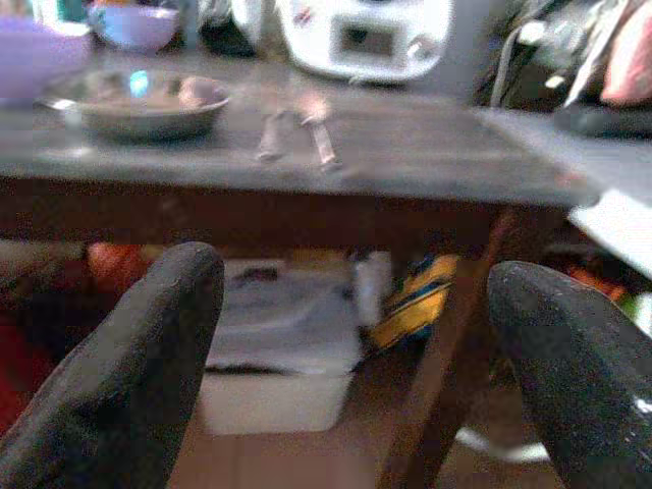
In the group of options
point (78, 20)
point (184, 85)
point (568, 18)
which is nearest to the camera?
point (184, 85)

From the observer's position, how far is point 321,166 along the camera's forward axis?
0.343m

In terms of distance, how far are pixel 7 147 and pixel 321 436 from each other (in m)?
0.813

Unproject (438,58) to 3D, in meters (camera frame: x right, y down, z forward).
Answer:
(0.181, -0.311, 0.689)

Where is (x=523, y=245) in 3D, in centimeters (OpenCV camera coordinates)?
(19.4, 0.0, 41.7)

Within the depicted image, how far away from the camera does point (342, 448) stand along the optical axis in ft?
2.940

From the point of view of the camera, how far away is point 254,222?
14.62 inches

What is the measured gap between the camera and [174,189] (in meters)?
0.341

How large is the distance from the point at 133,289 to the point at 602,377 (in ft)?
0.260

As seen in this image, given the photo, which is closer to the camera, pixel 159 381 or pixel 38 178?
pixel 159 381

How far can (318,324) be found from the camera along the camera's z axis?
853mm

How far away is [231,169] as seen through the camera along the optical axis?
0.325m

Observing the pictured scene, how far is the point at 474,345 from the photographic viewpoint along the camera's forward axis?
49.7 cm

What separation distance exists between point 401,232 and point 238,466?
692mm

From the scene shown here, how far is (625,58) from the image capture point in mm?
599

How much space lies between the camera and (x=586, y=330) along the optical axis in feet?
0.224

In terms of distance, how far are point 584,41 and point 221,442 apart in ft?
3.372

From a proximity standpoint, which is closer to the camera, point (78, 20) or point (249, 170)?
point (249, 170)

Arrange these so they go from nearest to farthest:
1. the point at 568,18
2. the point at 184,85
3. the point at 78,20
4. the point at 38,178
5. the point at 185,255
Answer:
the point at 185,255 < the point at 38,178 < the point at 184,85 < the point at 78,20 < the point at 568,18

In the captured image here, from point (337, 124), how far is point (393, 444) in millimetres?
539

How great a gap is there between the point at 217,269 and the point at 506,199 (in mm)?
333

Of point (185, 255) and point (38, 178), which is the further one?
point (38, 178)

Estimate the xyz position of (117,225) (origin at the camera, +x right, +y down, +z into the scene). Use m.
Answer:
(-0.185, -0.017, 0.359)
